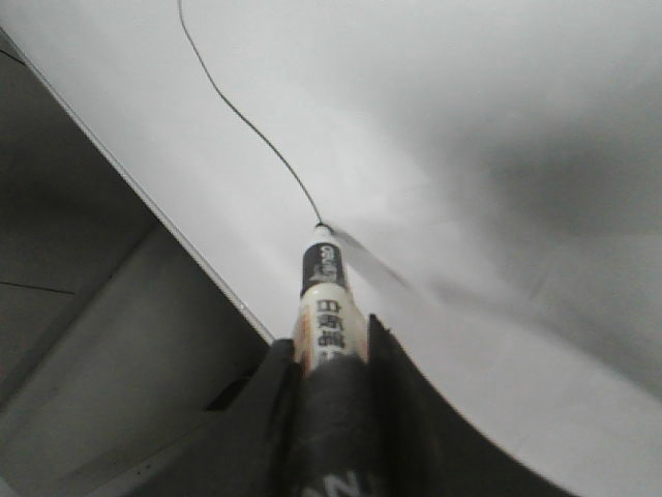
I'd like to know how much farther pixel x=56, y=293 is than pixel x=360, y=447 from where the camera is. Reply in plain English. Pixel x=56, y=293 sits 115.9 cm further back.
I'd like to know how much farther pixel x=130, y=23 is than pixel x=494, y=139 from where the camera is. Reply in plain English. Pixel x=130, y=23 sits 14.1 cm further back.
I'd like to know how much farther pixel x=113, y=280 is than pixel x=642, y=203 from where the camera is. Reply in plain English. Pixel x=113, y=280 sits 124.7 cm further back.
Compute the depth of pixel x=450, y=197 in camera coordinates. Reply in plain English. I'd say 13.8 cm.
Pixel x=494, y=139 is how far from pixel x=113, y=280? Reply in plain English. Close to 137.4 cm.
